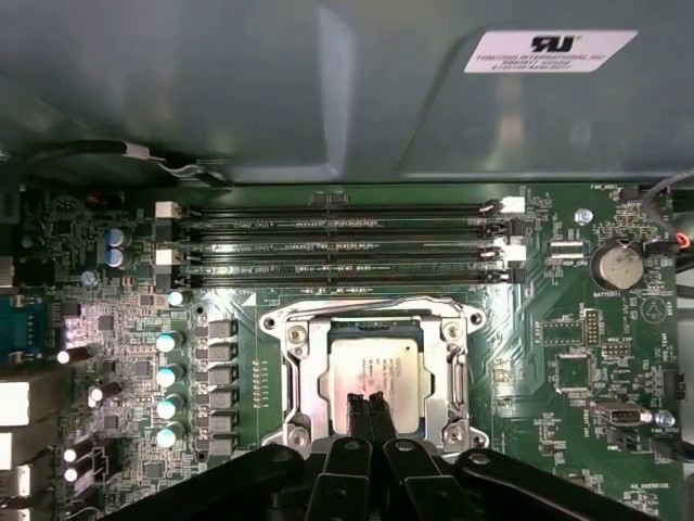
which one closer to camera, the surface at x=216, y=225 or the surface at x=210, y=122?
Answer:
surface at x=210, y=122
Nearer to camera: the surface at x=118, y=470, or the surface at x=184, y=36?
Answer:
surface at x=184, y=36
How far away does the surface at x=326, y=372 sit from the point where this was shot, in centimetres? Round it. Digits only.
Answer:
19
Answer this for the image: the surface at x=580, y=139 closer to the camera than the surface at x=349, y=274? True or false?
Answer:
True
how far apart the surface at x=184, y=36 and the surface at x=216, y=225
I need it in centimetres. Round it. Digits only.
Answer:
11
